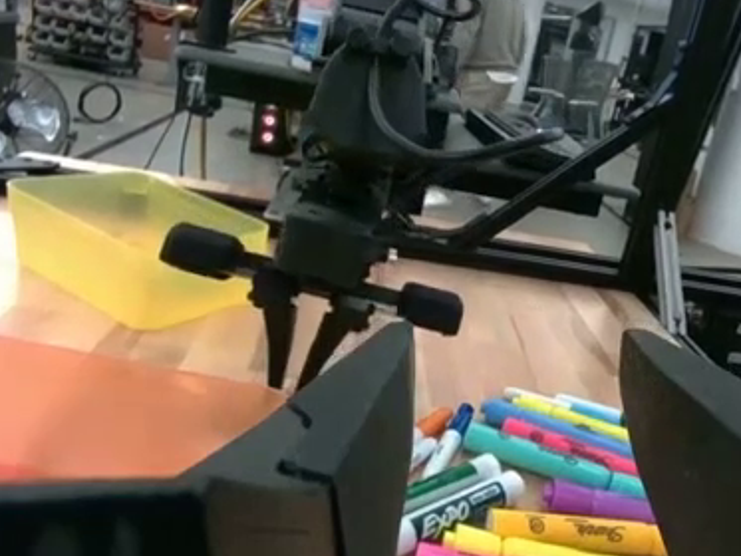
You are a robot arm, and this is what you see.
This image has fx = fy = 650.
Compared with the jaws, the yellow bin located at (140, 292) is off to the left.
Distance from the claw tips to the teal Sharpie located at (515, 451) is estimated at 31.4 cm.
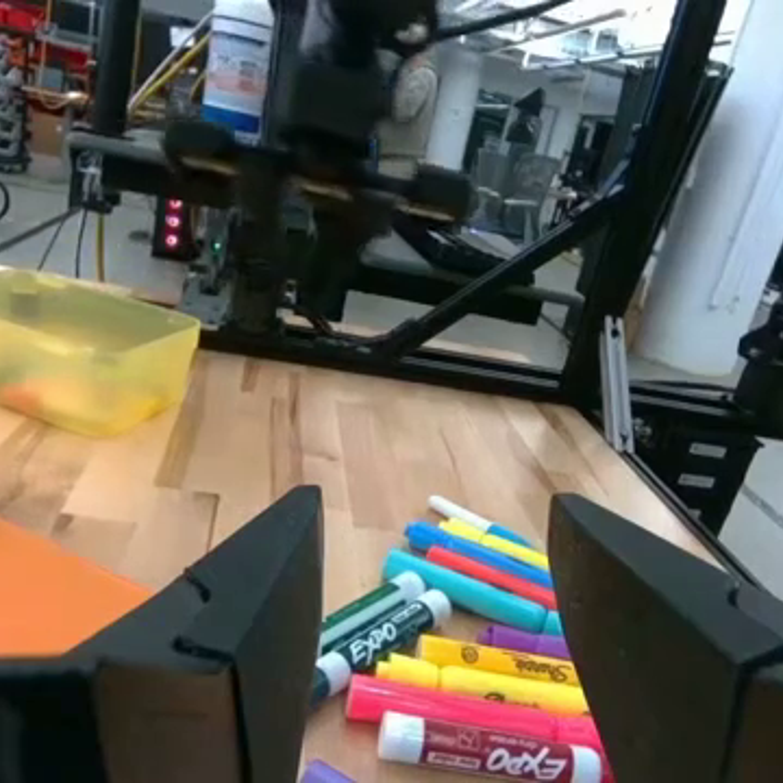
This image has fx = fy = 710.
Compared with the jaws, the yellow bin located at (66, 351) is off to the left.
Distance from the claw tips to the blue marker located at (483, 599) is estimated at 29.8 cm.
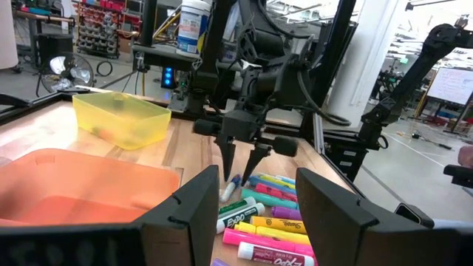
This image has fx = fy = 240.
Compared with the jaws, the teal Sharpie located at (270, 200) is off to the right.
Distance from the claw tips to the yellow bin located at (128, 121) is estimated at 41.6 cm.
